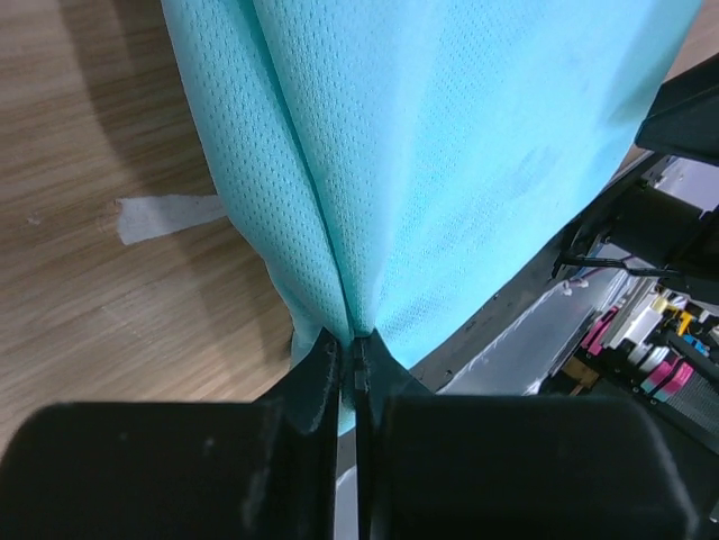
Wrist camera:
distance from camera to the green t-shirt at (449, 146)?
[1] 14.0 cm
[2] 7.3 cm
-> 1
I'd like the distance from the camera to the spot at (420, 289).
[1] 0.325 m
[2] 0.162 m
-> 2
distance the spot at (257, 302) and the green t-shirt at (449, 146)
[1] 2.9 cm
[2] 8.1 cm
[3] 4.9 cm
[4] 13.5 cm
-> 2
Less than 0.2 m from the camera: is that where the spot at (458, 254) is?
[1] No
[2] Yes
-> 2
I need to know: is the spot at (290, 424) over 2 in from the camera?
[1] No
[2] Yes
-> 1
